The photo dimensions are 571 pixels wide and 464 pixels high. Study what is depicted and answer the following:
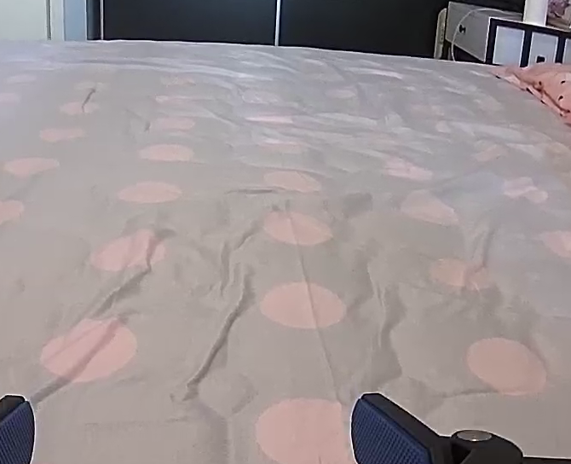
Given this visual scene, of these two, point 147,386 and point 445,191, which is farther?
point 445,191

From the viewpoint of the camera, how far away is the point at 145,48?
1.534 metres

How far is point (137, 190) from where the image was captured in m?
0.703

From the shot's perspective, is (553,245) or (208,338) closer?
(208,338)

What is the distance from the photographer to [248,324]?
0.489m

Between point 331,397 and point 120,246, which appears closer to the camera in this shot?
point 331,397

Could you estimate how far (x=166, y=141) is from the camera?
87.7cm

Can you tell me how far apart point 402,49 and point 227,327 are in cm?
230.7

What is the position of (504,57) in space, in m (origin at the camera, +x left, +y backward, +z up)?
(-0.690, -1.849, 0.537)

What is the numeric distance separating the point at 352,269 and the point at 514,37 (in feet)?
5.067

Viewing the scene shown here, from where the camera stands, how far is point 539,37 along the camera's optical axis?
72.03 inches

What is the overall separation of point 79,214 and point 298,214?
0.232 metres

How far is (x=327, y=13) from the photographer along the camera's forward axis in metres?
2.490

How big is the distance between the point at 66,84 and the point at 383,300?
86.6 centimetres

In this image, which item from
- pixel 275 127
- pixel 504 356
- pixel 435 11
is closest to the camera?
pixel 504 356

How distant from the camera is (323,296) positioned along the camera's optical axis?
1.763 ft

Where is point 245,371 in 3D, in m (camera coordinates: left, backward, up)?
(0.027, -0.435, -0.097)

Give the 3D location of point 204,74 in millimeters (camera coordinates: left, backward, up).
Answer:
(163, -1283, 326)

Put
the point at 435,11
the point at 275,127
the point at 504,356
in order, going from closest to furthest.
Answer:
the point at 504,356 → the point at 275,127 → the point at 435,11

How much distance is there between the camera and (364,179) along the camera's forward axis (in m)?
0.797

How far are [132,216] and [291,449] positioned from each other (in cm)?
34.8

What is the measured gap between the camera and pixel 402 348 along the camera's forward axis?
1.582 ft

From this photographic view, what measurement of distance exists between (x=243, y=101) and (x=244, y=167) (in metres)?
0.332
